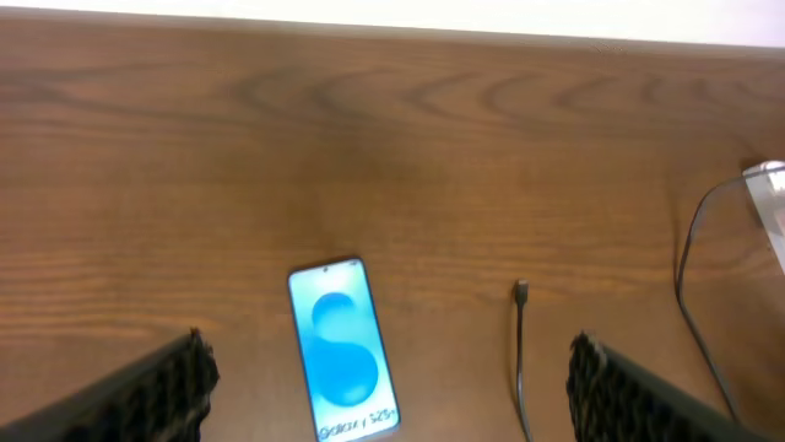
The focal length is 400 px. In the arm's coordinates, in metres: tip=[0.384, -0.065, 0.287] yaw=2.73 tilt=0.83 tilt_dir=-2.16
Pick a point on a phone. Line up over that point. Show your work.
Phone: pixel (341, 348)
Where the gripper would land: (335, 366)
Error right in the image ~ 0.005 m
Error up in the image ~ 0.016 m
Image right, in the arm's axes = (cos(yaw), sin(yaw)) = (cos(2.73), sin(2.73)) = (-0.916, 0.400)
Image up, in the arm's axes = (-sin(yaw), cos(yaw)) = (-0.400, -0.916)
Move = error right * image right + error up * image up = 0.005 * (-0.916, 0.400) + 0.016 * (-0.400, -0.916) = (-0.011, -0.013) m
Target = tip + move = (0.384, -0.065) + (-0.011, -0.013) = (0.373, -0.078) m
Distance to move = sqrt((-0.011)**2 + (-0.013)**2) = 0.017 m
Already lined up (within 0.02 m)? 0.017 < 0.02, so yes
